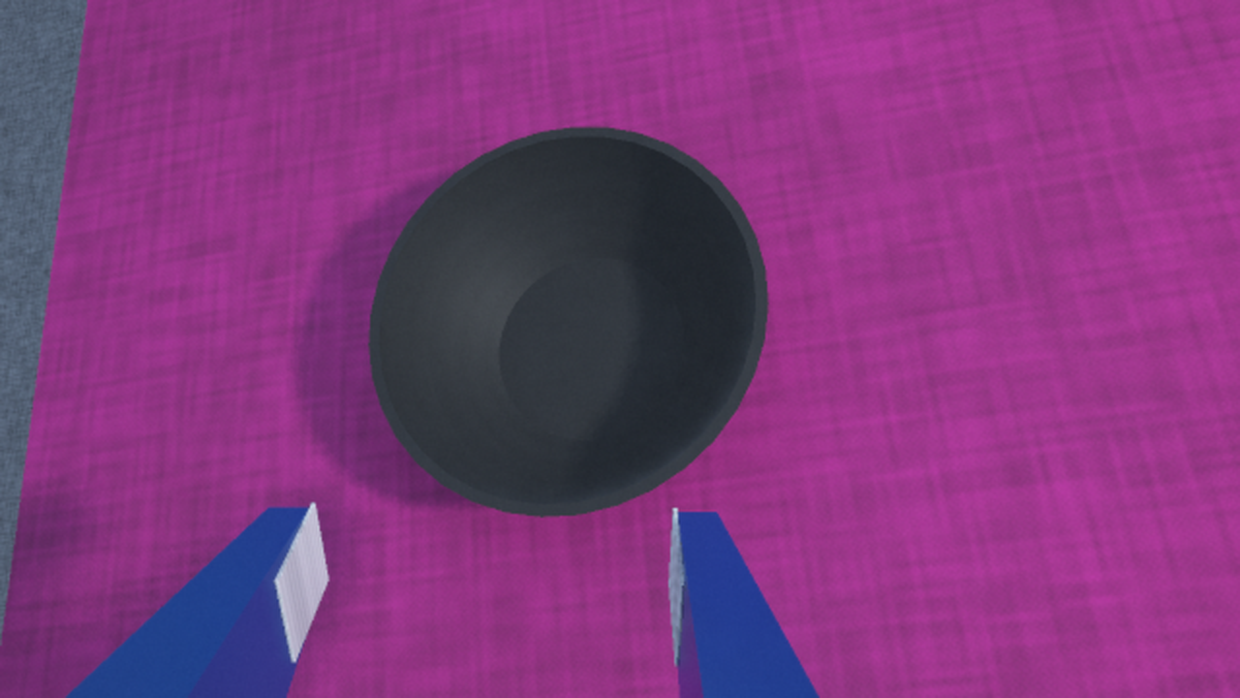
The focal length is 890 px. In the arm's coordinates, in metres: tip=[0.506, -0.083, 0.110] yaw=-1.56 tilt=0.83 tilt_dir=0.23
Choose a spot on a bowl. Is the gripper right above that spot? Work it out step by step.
Bowl: pixel (568, 320)
Spot straight below the gripper: (627, 582)
Offset right in the picture: about -0.016 m
Offset up in the picture: about 0.073 m
Picture right, in the arm's axes = (cos(yaw), sin(yaw)) = (cos(-1.56), sin(-1.56)) = (0.011, -1.000)
Picture up, in the arm's axes = (-sin(yaw), cos(yaw)) = (1.000, 0.011)
Move = offset right * picture right + offset up * picture up = -0.016 * (0.011, -1.000) + 0.073 * (1.000, 0.011) = (0.073, 0.017) m
Target = tip + move = (0.506, -0.083) + (0.073, 0.017) = (0.579, -0.066) m
Length of the move = sqrt(0.073^2 + 0.017^2) = 0.075 m
Lined up (within 0.02 m)? 0.075 >= 0.02, so no
